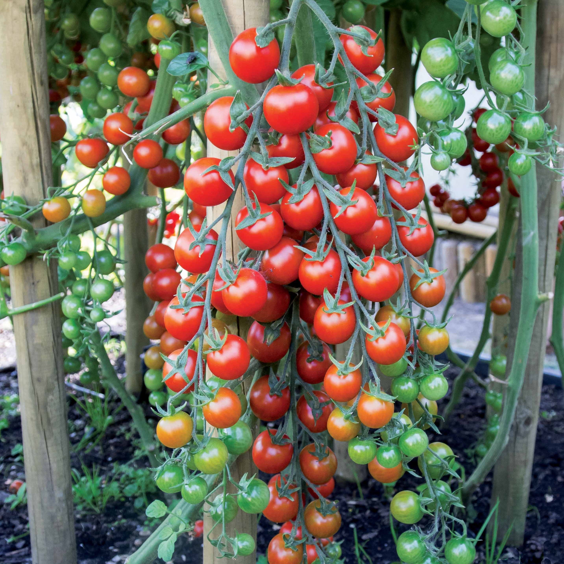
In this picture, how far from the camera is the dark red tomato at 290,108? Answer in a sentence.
Measured from the camera, the dark red tomato at 290,108 is 47.2 cm away.

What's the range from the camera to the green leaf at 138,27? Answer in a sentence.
Relative to the camera, the green leaf at 138,27 sits at a depth of 82.1 cm.

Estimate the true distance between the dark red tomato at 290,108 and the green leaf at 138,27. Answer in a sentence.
The vector from the dark red tomato at 290,108 to the green leaf at 138,27 has a length of 40.2 cm.

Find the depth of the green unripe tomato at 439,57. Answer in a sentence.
The camera depth at the green unripe tomato at 439,57 is 53.3 cm.

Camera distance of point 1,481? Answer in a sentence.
In camera coordinates, point 1,481 has a depth of 113.1 cm.

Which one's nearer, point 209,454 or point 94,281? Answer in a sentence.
From the camera's viewpoint, the closer of point 209,454 and point 94,281 is point 209,454.

